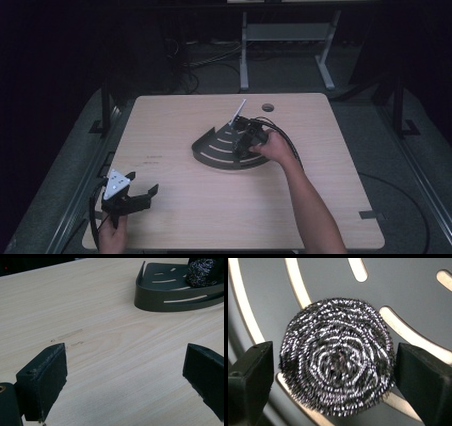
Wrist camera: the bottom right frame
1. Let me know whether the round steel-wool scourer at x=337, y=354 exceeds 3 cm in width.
Yes.
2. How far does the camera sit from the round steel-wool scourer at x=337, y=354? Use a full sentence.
The round steel-wool scourer at x=337, y=354 is at a depth of 7.2 cm.
